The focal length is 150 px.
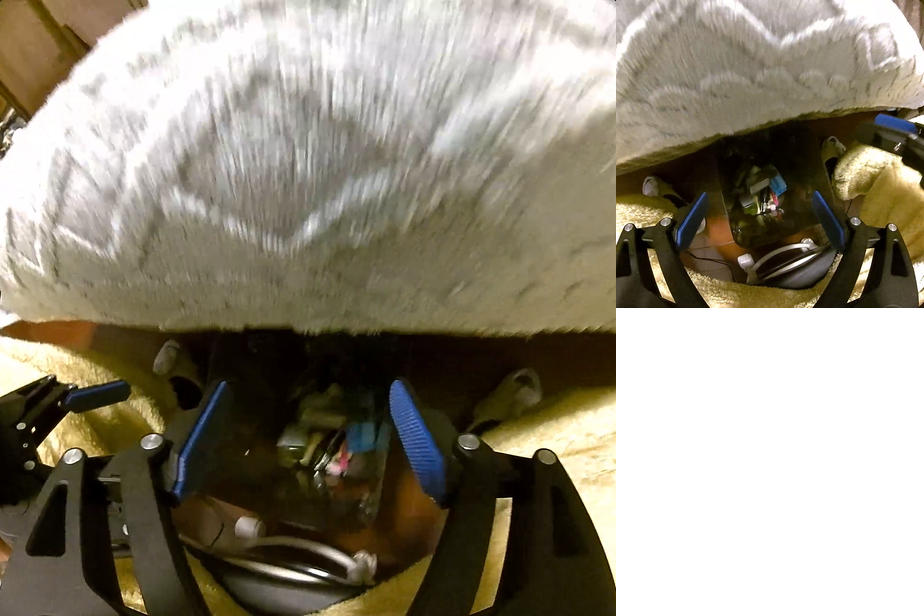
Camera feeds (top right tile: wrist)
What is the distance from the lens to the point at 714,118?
9.8cm

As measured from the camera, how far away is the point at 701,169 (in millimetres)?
406

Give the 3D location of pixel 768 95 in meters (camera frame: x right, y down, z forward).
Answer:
(-0.001, -0.042, 0.099)

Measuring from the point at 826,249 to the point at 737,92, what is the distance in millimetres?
355

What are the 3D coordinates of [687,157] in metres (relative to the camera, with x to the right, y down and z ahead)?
(-0.252, 0.012, 0.402)

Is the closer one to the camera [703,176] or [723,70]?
[723,70]

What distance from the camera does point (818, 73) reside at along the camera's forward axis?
9.2 centimetres

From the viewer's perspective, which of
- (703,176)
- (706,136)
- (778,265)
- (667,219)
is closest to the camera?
(667,219)

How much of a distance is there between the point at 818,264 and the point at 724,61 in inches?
14.17

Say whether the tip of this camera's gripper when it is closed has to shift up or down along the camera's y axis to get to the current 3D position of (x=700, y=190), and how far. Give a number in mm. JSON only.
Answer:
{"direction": "down", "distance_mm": 74}

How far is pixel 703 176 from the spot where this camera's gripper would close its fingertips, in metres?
0.334

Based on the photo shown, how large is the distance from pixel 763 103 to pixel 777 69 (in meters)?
0.033

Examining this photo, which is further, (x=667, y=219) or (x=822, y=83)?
(x=822, y=83)

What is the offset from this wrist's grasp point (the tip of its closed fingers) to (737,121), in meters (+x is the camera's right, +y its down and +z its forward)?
(-0.019, -0.060, -0.015)

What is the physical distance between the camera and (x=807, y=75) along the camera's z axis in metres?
0.091

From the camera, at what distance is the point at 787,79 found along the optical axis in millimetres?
88

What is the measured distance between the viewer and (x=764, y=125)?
0.142 metres

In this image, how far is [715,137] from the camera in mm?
123

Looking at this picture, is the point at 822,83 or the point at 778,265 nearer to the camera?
the point at 822,83

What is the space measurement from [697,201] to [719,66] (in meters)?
0.085

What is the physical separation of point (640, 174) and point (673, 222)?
45.1 centimetres

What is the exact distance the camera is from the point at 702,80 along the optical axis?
0.065 metres

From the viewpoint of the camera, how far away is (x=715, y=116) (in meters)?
0.097

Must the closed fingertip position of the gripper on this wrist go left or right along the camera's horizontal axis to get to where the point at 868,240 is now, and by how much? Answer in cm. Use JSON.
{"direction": "right", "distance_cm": 6.2}

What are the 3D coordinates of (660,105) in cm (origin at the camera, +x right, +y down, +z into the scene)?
(-6.3, -2.8, 6.4)

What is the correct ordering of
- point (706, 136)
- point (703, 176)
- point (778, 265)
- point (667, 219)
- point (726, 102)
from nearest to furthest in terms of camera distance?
point (667, 219)
point (726, 102)
point (706, 136)
point (778, 265)
point (703, 176)
